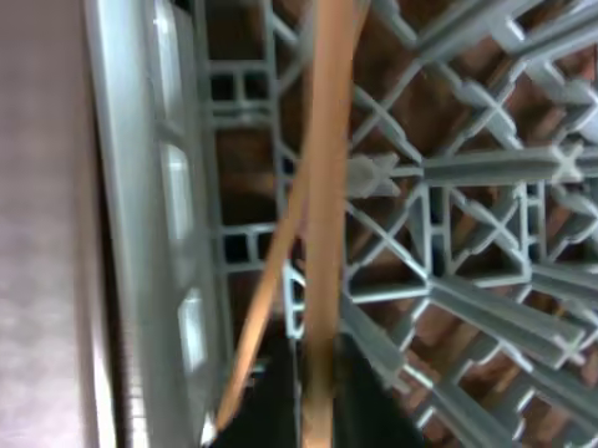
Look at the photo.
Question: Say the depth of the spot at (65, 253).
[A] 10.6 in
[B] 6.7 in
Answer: [B]

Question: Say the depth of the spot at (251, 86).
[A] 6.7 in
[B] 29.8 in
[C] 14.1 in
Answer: [A]

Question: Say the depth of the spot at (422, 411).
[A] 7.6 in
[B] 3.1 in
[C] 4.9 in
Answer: [A]

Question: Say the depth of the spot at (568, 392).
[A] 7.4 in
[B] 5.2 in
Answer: [A]

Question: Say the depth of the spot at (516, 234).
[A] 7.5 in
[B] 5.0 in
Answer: [A]

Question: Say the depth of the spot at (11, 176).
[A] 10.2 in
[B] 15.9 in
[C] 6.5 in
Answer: [C]

